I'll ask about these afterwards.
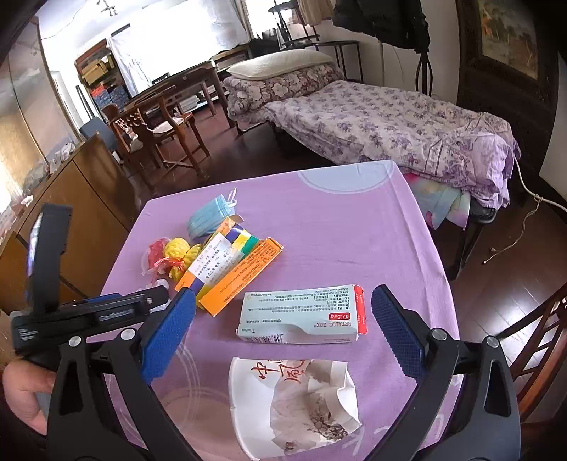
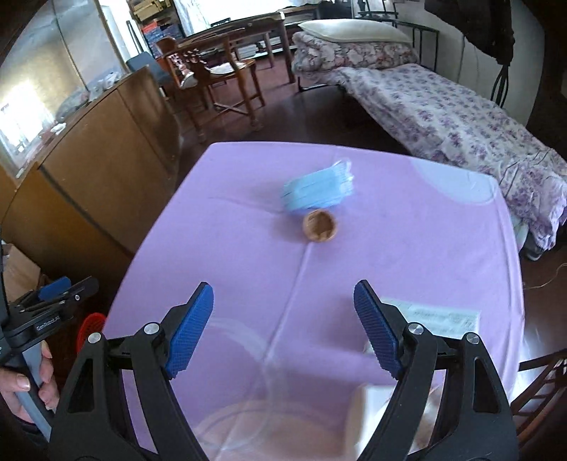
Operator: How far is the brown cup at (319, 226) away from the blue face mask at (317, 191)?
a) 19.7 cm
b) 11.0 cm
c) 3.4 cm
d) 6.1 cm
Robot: c
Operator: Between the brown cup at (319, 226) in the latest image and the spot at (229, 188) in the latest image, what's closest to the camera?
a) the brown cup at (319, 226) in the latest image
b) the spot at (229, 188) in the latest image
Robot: a
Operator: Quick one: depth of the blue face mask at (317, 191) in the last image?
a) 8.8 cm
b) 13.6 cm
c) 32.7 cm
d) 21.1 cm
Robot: d
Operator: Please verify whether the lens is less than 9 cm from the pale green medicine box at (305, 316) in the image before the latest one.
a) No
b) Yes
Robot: a
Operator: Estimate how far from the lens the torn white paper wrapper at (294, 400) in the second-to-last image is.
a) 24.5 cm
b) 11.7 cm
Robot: b
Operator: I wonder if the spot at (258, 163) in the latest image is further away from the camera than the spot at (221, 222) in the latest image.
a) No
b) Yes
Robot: b
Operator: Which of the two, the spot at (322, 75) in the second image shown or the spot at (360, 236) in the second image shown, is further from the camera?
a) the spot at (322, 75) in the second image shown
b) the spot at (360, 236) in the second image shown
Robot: a
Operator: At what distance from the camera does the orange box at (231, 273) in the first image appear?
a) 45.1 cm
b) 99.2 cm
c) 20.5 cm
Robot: c
